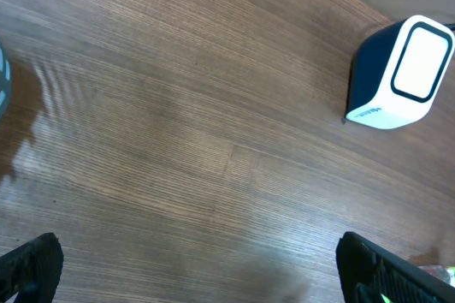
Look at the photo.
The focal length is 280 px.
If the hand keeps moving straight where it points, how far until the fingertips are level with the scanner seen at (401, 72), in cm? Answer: 27 centimetres
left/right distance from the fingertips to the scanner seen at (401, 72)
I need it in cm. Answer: right: 24 centimetres
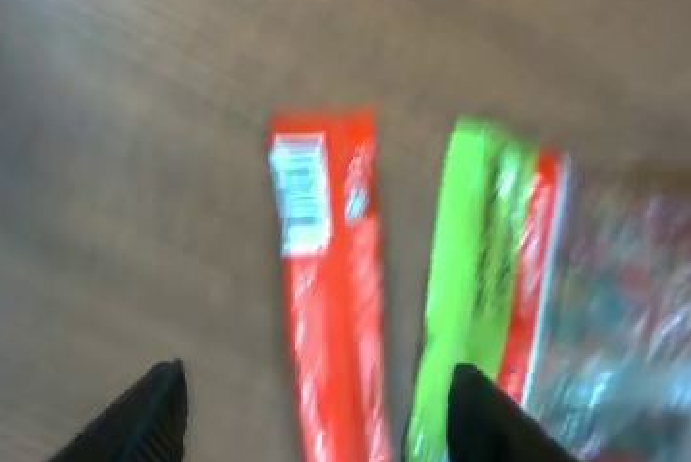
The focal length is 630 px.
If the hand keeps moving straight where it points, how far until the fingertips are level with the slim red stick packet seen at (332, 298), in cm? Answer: 9 centimetres
